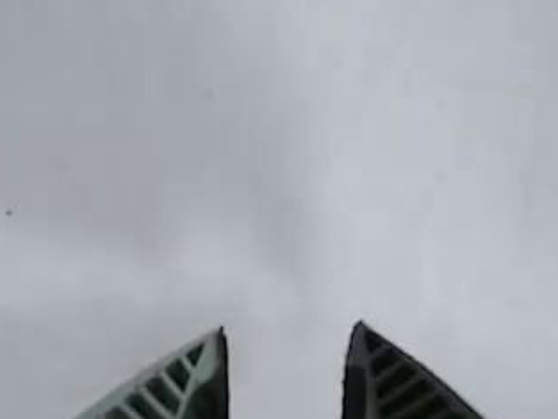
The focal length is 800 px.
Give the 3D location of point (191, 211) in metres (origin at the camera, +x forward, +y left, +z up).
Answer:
(0.137, 0.015, 0.000)

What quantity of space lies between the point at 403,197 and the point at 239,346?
1.53 inches

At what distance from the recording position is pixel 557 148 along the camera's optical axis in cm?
13.9

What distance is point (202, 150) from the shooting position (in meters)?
0.135

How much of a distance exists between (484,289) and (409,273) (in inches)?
0.54

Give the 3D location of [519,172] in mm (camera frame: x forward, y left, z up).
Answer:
(139, -41, 6)

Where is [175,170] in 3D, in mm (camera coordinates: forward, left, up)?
(135, 17, 7)

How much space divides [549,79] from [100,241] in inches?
3.18

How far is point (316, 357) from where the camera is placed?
0.469 ft

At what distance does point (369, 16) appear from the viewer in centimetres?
13.3

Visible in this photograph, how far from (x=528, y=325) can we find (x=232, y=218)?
0.056 m

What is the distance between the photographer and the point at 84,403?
14.2 cm

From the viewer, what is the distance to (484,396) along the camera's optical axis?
14.7 cm

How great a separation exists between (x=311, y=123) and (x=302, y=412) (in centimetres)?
5.2

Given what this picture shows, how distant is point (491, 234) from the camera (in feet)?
0.462

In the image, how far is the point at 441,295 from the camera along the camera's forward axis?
0.142 m

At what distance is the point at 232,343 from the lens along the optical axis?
14.2 centimetres

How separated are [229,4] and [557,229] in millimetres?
68
